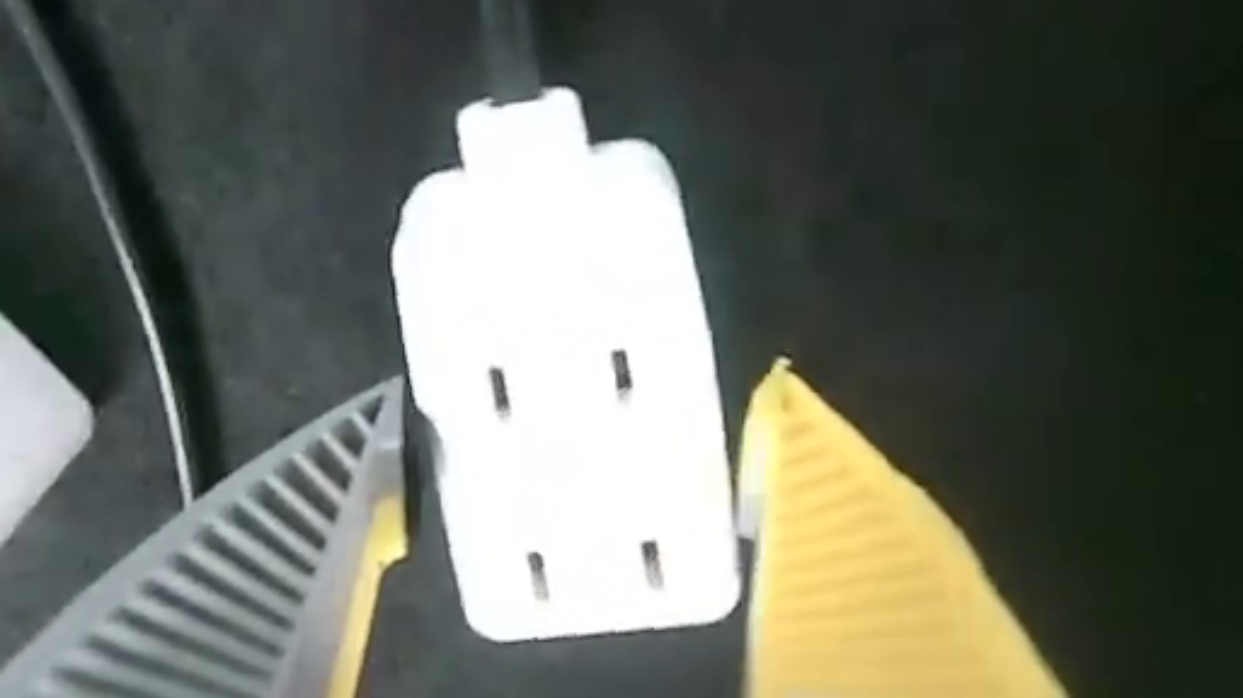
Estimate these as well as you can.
width of the white plug @ column 551, row 299 (millimetres) = 28
physical length of the white plug @ column 551, row 299 (millimetres) = 53
depth of the white plug @ column 551, row 299 (millimetres) = 101
